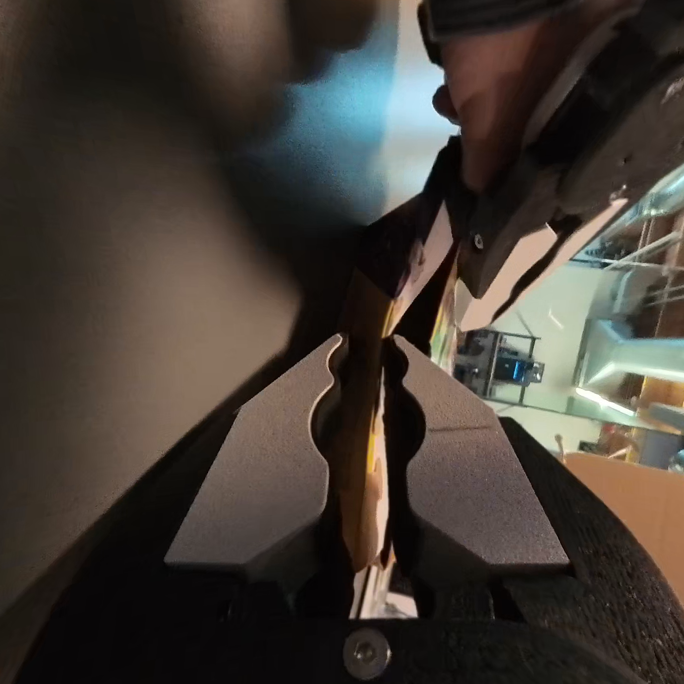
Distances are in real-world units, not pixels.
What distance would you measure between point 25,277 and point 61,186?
1.4 cm

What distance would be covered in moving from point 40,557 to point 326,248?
11.8 centimetres

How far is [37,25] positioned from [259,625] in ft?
0.266

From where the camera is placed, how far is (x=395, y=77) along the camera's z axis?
0.195 m

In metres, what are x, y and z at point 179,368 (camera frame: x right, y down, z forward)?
(-0.034, 0.006, 0.088)

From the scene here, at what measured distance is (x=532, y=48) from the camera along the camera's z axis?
4.78 inches

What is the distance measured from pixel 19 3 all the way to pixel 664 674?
0.376 feet

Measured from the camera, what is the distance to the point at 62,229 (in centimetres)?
6.2

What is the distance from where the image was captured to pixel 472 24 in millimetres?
123

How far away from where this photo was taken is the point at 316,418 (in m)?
0.095

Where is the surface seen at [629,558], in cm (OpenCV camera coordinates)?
(4.7, 3.5, 5.8)

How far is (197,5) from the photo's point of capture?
0.261 ft

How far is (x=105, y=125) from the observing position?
6.6cm

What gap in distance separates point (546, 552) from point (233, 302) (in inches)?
3.34

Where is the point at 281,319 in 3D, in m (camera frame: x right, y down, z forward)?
(-0.018, -0.006, 0.127)

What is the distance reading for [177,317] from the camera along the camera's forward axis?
0.085m

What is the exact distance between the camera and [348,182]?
16.1cm

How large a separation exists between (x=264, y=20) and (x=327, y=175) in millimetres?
49
